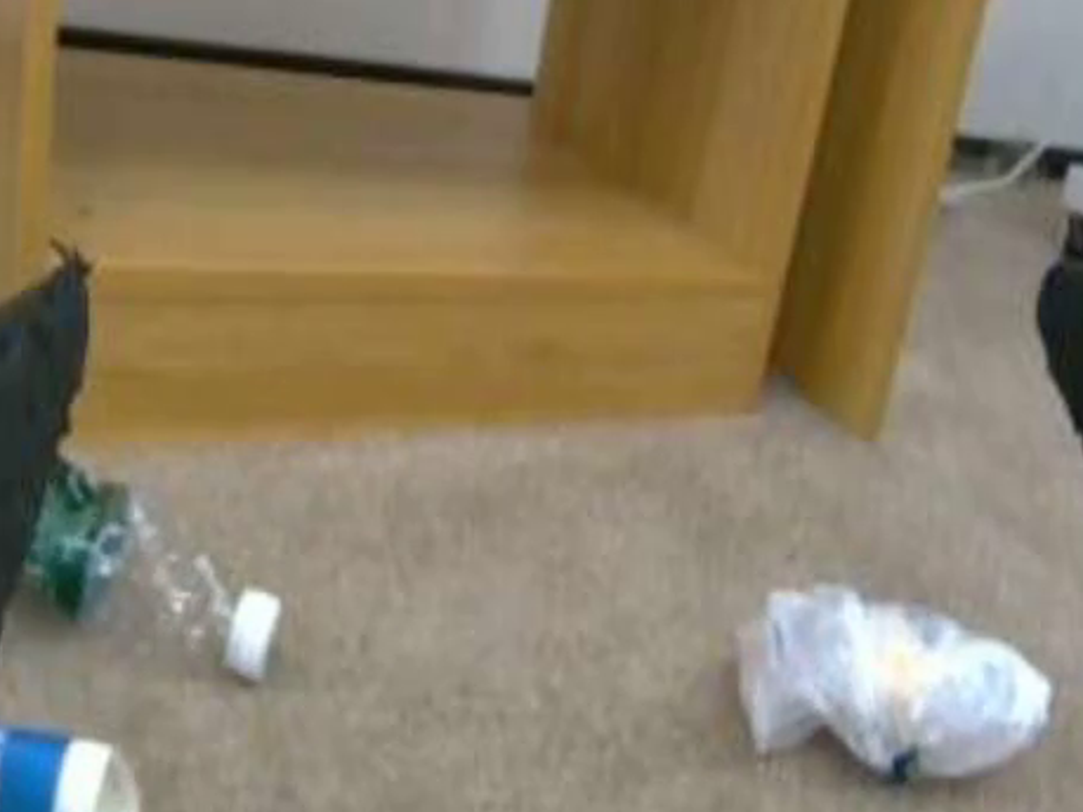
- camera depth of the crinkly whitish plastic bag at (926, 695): 0.59 m
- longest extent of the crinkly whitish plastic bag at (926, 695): 0.16 m
